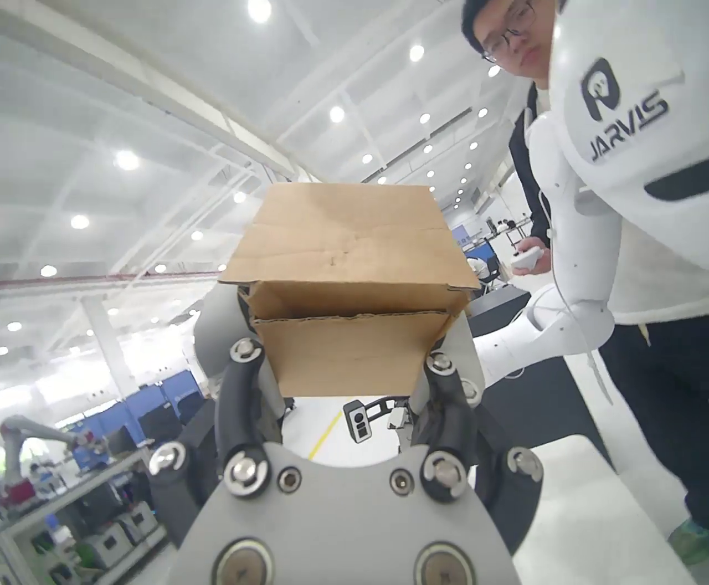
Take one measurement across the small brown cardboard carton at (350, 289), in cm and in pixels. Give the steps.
Actual size ≈ 7.0 cm
Edges: (247, 289), (469, 289)
Size in the image = 469 - 247 = 222 px
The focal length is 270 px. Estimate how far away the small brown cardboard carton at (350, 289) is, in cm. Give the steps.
Distance = focal length * actual size / size in the image = 270 * 7.0 / 222 = 8.5 cm
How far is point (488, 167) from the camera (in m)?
6.98
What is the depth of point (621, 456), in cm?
109.0
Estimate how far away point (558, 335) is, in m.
0.43
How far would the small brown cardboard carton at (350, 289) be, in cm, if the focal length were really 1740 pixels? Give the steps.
Distance = focal length * actual size / size in the image = 1740 * 7.0 / 222 = 54.9 cm
